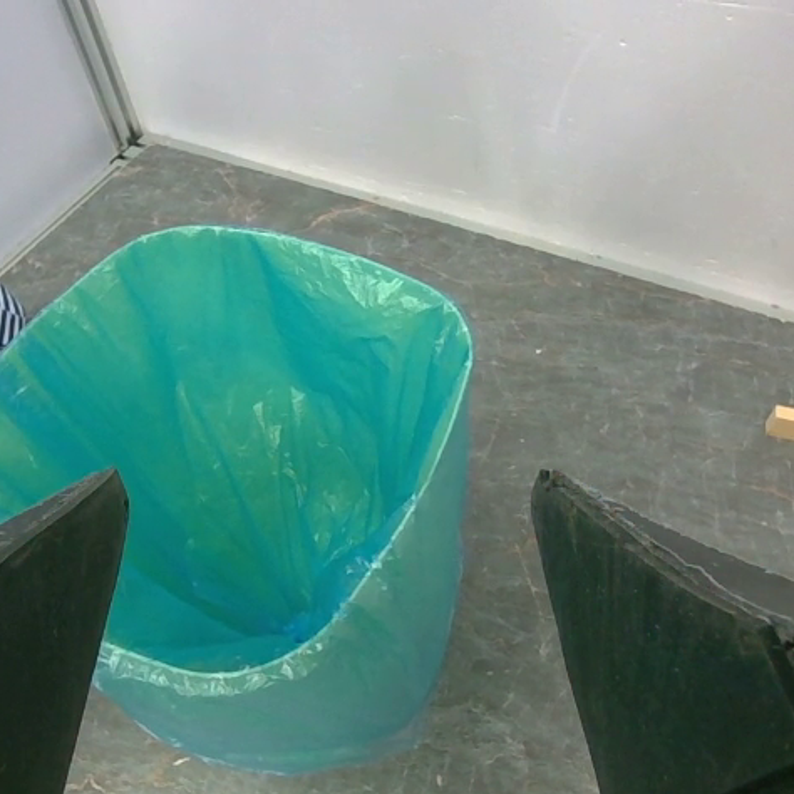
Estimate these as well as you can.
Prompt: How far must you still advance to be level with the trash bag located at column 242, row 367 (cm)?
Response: The trash bag located at column 242, row 367: 22.1 cm.

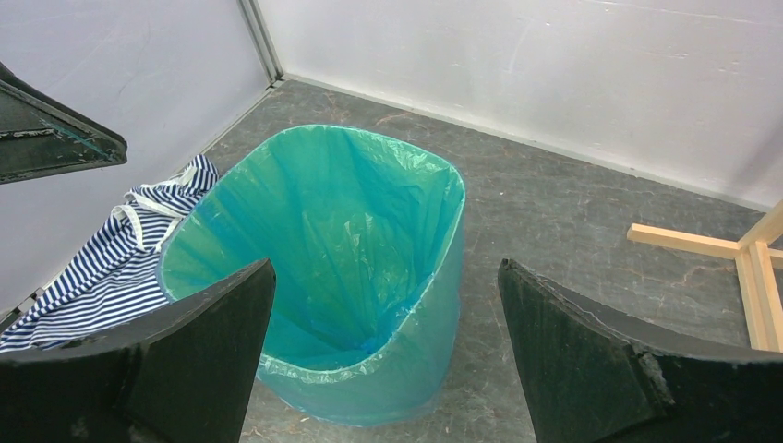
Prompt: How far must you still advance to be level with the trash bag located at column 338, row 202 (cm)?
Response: The trash bag located at column 338, row 202: 22.0 cm.

